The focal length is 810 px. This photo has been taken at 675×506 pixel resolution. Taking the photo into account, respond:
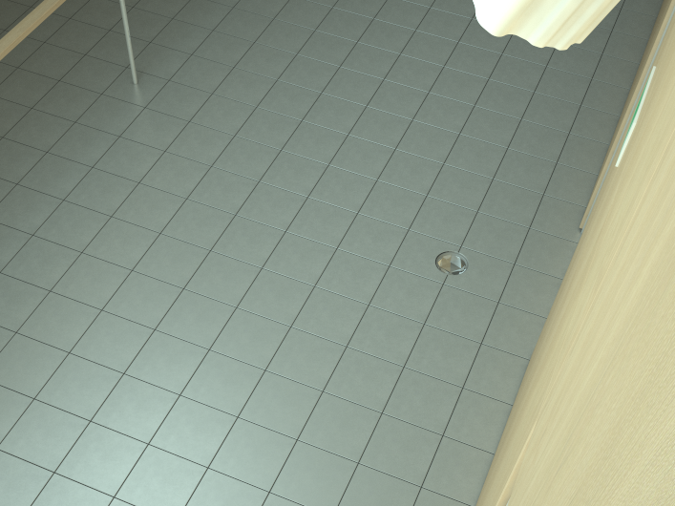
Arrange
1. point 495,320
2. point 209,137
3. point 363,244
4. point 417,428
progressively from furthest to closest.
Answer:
point 209,137 → point 363,244 → point 495,320 → point 417,428

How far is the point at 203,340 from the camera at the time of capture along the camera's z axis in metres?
4.29

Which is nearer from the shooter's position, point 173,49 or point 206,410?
point 206,410

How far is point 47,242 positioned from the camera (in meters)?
4.74

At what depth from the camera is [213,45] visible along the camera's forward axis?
618cm

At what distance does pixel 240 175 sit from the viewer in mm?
5232

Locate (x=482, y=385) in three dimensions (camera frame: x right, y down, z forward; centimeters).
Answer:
(75, 67, 418)

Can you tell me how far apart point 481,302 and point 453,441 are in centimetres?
95

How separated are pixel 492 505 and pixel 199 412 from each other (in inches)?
87.6

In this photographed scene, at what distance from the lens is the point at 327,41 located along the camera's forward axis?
6284mm

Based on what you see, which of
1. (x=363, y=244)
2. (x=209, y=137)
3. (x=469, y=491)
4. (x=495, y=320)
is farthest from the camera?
(x=209, y=137)

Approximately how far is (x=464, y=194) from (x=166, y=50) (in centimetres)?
237

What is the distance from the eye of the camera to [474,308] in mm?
4552

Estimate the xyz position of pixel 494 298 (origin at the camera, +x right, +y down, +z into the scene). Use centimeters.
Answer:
(87, 25, 462)

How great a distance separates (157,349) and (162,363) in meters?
0.09

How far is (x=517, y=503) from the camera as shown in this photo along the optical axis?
120cm

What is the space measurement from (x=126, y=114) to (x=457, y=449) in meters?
3.16

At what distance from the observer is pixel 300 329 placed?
4.37m

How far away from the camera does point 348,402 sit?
159 inches

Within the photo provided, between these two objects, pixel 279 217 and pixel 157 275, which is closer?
pixel 157 275

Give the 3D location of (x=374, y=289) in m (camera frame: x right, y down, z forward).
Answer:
(0.21, 0.21, 4.61)

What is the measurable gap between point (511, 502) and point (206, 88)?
4855mm

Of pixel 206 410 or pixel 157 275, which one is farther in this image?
pixel 157 275
